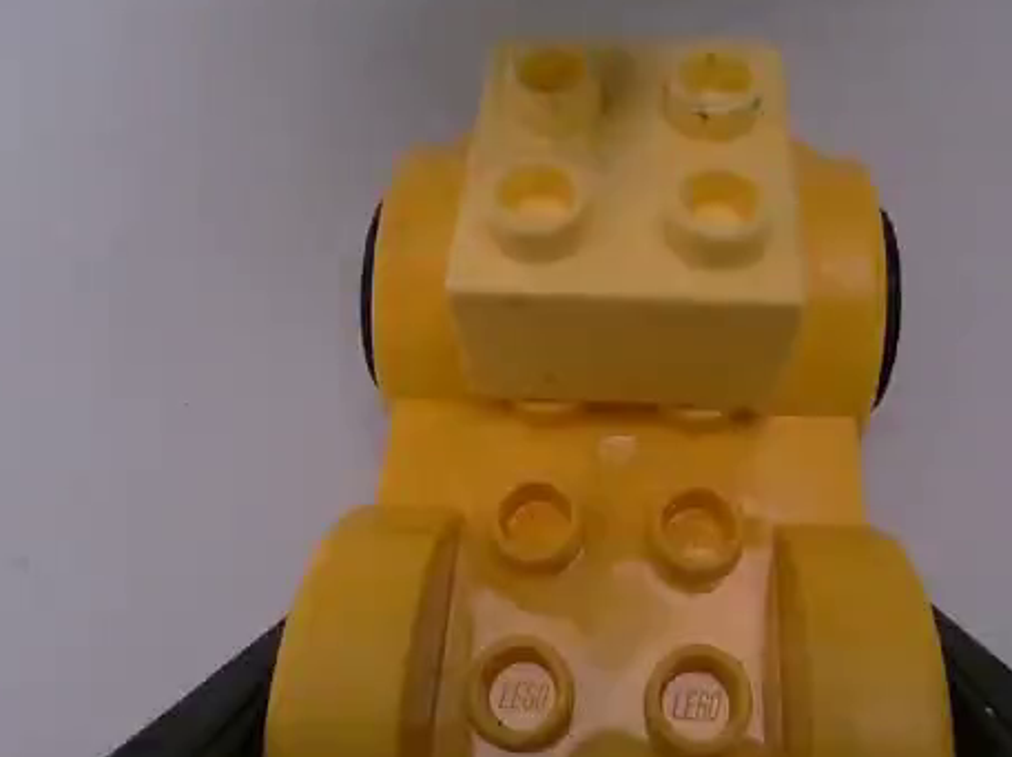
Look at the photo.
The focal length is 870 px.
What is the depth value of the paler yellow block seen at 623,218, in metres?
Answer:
Estimated at 0.084 m.
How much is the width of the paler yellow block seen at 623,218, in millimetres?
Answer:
Looks like 34 mm.
